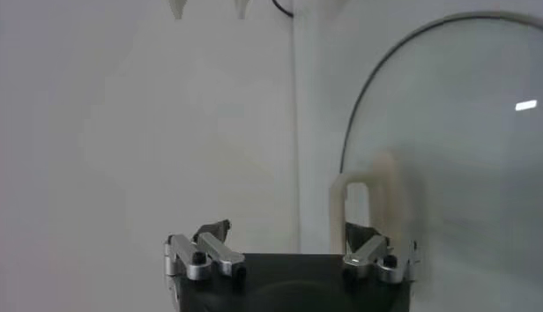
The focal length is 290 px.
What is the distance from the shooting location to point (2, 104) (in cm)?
50.0

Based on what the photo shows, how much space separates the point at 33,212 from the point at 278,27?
0.552 metres

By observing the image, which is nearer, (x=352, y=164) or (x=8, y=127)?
(x=352, y=164)

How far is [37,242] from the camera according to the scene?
49.8 cm

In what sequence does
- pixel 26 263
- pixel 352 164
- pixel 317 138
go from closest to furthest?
pixel 352 164 → pixel 317 138 → pixel 26 263

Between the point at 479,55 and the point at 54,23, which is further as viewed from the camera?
the point at 54,23

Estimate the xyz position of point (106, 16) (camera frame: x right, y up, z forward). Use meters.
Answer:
(-0.301, 0.254, 0.527)

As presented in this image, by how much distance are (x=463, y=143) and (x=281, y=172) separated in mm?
389

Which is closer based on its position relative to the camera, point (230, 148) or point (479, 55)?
point (479, 55)

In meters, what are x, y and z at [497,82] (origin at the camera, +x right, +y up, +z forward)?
(0.130, 0.042, 0.164)

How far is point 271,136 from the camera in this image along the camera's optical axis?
560mm

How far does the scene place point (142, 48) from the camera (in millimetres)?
534

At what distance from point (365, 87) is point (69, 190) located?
514 mm

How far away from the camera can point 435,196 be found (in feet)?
0.708

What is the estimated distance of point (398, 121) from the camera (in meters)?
0.255

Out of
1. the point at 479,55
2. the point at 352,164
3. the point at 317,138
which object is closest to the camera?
the point at 479,55

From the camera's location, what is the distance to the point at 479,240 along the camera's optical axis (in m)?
0.180

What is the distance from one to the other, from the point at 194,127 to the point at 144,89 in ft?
0.372

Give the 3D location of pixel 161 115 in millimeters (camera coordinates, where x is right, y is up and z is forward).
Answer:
(-202, 74, 534)

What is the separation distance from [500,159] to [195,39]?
52.2cm

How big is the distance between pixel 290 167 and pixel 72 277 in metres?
0.430

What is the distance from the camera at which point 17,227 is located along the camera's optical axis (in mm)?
495

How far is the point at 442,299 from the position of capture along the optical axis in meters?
0.213
